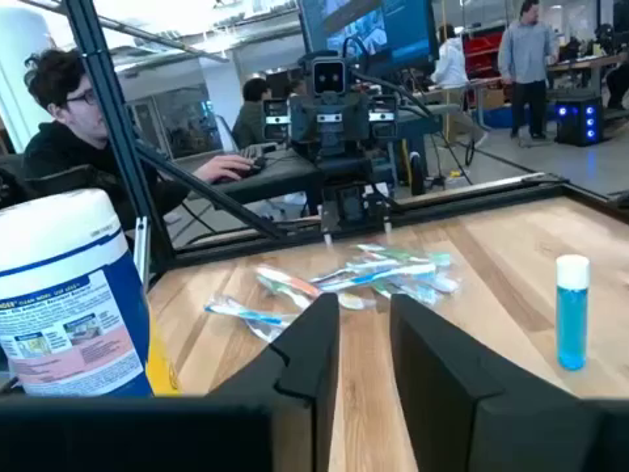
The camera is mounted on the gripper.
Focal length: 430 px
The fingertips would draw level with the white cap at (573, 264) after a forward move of 20.0 centimeters.
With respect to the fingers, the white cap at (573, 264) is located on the right.
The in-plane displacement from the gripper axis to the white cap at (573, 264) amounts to 17.9 centimeters to the right and 7.7 centimeters down.
